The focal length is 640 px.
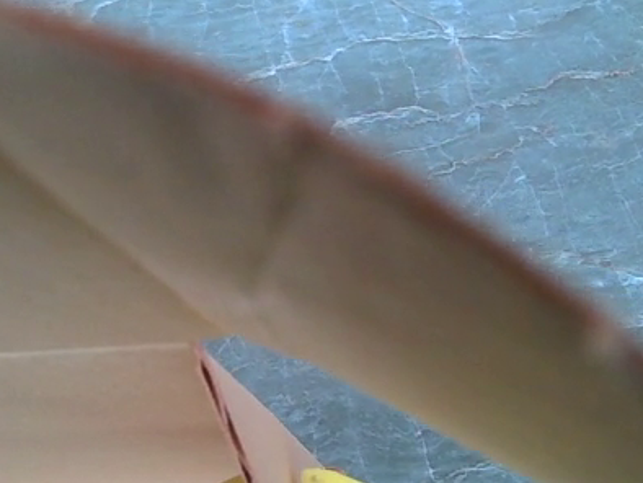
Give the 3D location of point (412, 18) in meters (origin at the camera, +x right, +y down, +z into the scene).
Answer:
(0.037, -0.092, 0.268)

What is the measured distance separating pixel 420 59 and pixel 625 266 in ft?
0.367

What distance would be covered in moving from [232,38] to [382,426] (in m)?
0.177

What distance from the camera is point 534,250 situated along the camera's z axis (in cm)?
20.7

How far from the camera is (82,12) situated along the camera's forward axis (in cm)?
29.7

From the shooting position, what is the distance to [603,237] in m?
0.207

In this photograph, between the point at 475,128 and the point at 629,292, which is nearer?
the point at 629,292

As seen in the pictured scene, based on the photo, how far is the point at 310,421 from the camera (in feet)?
0.613

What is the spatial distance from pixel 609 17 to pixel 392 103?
0.094 metres

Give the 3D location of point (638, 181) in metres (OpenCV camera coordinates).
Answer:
(0.106, -0.020, 0.216)

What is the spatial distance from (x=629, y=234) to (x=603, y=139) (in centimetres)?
3.9

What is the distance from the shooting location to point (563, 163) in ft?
0.731

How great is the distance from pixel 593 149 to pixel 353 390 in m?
0.119

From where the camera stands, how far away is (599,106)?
234mm

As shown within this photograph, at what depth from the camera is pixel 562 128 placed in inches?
9.08

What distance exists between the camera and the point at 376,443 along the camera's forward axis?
0.182m

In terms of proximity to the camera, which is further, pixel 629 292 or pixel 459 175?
pixel 459 175

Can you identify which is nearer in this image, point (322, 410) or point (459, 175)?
point (322, 410)

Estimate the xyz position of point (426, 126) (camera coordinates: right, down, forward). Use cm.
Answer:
(3.9, -4.2, 23.8)

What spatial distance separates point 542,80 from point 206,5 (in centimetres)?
14.9

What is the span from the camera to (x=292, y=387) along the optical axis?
19.3 centimetres
